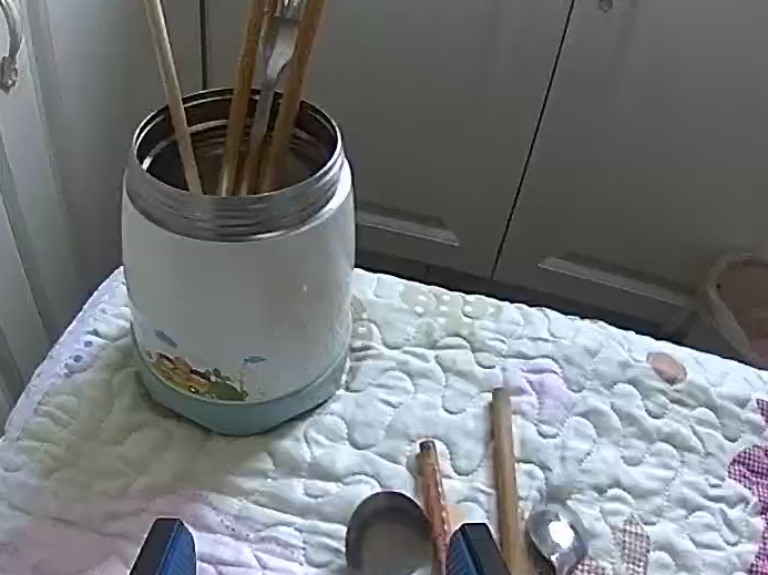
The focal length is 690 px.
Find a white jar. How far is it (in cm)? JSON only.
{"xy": [236, 281], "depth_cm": 24.7}
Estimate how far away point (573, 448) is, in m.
0.318
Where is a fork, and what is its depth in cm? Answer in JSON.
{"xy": [279, 27], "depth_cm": 25.9}
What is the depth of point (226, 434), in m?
0.314
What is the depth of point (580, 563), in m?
0.283
